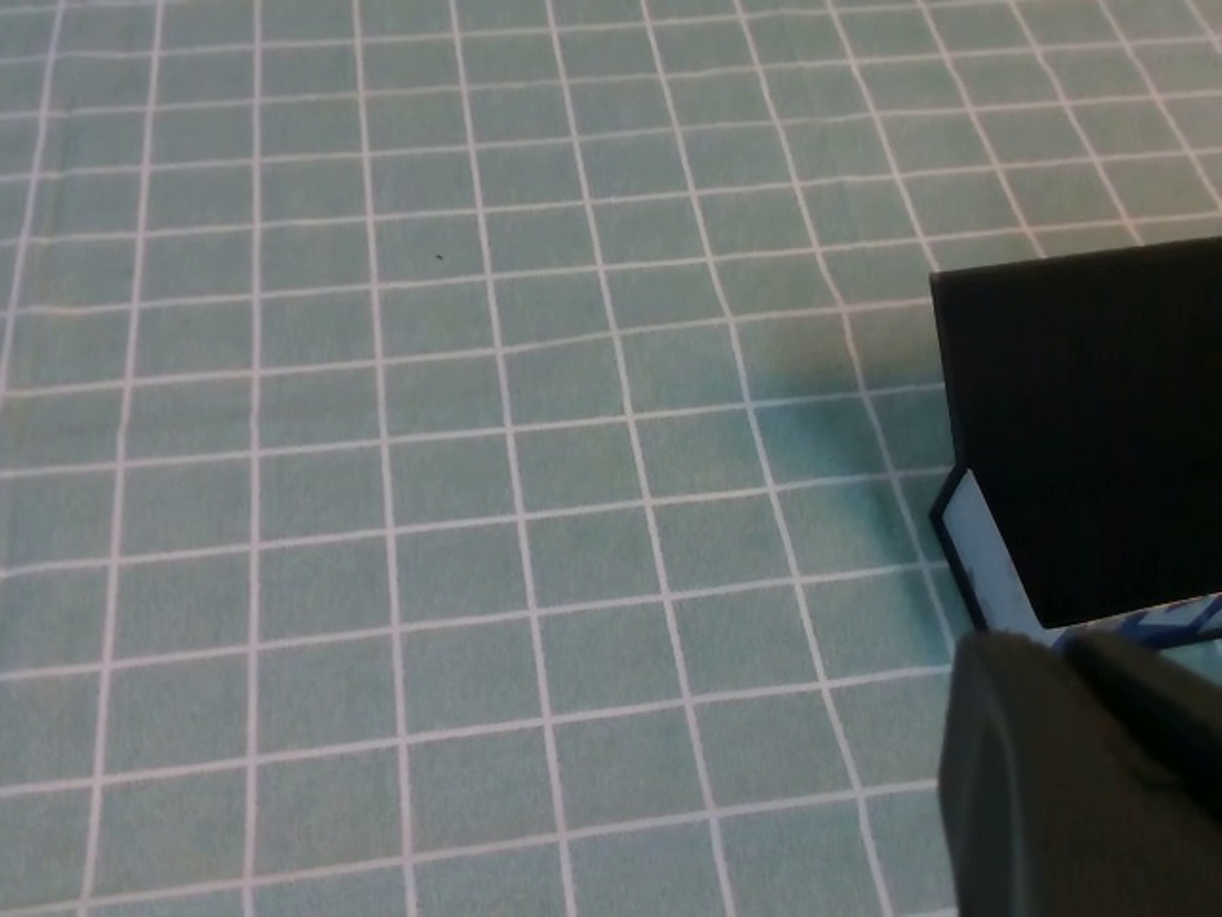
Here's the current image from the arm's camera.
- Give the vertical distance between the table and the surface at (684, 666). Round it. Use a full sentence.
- The surface at (684, 666) is 0 cm above the table.
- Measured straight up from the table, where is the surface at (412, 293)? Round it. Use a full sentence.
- Measured up from the table, the surface at (412, 293) is at 0 cm.
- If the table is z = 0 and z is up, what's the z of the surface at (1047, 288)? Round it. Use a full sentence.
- Measured up from the table, the surface at (1047, 288) is at 8 cm.
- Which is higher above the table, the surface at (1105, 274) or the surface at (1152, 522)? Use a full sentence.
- Of the surface at (1105, 274) and the surface at (1152, 522), the surface at (1105, 274) is higher.
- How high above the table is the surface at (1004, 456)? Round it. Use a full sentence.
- Measured up from the table, the surface at (1004, 456) is at 5 cm.
